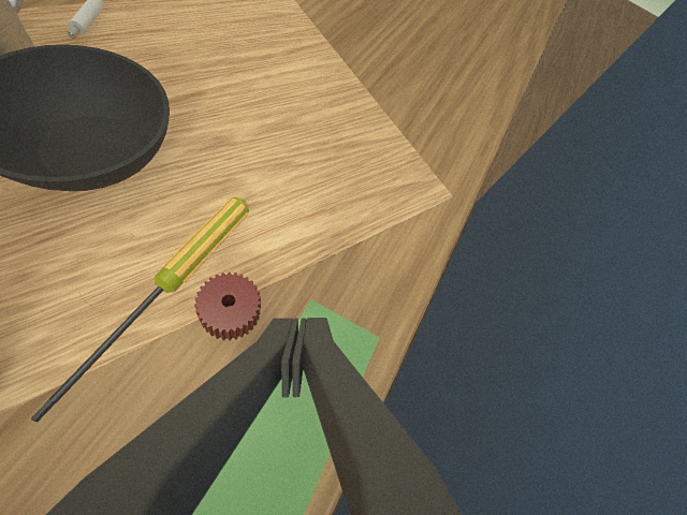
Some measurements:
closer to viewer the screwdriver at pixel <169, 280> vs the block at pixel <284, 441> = The block
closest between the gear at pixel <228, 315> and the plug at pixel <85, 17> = The gear
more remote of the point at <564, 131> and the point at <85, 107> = The point at <564, 131>
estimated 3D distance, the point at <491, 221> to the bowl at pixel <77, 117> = 117 cm
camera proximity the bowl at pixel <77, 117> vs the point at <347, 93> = The bowl at pixel <77, 117>
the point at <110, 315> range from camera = 20 cm
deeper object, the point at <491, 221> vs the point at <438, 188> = The point at <491, 221>
